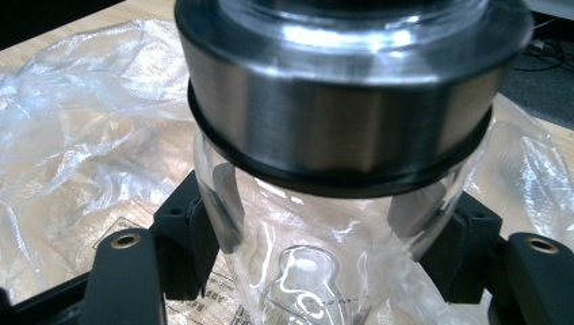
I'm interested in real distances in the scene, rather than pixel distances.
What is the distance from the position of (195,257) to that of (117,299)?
1.00 inches

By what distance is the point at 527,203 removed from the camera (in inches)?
3.71

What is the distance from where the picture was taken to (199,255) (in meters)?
0.077

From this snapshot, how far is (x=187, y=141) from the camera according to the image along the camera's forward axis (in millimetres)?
253

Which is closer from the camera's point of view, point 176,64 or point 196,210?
point 196,210

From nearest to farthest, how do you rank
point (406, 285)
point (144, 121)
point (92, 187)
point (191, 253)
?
1. point (191, 253)
2. point (406, 285)
3. point (92, 187)
4. point (144, 121)

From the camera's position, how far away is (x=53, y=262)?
0.613 ft

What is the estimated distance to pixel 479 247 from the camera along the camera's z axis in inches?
2.81

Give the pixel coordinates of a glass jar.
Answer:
(318,271)

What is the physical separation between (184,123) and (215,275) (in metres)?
0.142

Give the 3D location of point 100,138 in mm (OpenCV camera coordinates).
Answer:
(-131, -16, 206)

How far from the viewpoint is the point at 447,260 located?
0.077 m

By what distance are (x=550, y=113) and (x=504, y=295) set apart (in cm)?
161.1

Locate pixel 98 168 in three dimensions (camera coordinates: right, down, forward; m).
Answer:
(-0.136, 0.005, 0.211)

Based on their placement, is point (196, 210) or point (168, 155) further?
point (168, 155)

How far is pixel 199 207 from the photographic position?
0.256ft

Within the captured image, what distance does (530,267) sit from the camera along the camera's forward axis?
57 millimetres

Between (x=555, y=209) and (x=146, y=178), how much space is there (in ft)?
0.773
